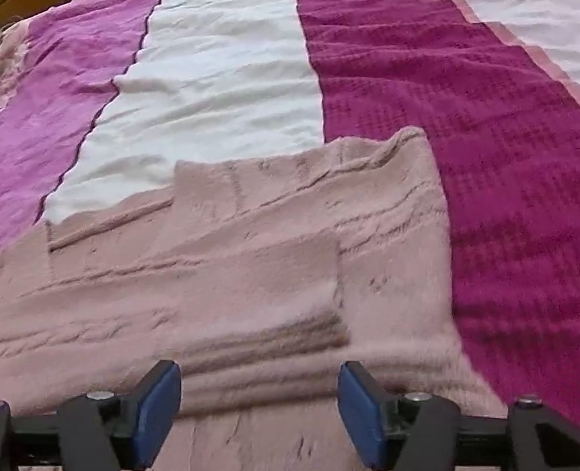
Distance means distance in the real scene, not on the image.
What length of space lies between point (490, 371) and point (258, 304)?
0.110 metres

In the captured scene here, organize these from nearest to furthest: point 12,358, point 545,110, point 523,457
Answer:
1. point 523,457
2. point 12,358
3. point 545,110

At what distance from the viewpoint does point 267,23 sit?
2.093 feet

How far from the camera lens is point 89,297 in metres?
0.291

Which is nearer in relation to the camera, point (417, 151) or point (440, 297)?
point (440, 297)

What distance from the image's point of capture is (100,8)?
1.088m

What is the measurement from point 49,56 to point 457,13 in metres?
0.862

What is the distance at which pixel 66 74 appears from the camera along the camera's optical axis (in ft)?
2.855

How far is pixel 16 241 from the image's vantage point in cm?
40.4

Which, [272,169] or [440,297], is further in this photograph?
[272,169]

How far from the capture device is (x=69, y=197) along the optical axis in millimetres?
457

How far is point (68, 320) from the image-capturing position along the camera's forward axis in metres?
0.279

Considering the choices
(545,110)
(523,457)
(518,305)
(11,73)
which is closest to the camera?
(523,457)

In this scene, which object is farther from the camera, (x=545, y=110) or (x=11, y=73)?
(x=11, y=73)

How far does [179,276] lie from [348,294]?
0.098 m

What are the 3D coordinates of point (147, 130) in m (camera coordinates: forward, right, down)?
(0.506, -0.149, -0.111)

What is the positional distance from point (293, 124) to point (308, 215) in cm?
14.6

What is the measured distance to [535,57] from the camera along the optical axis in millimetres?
349

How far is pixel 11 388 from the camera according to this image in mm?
240

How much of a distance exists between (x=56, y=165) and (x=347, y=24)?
1.281 ft

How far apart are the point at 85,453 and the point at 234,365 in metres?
0.143

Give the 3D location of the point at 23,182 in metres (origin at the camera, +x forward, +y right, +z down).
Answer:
(0.558, -0.329, -0.069)

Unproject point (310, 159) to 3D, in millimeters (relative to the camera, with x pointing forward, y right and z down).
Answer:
(337, 14, -51)
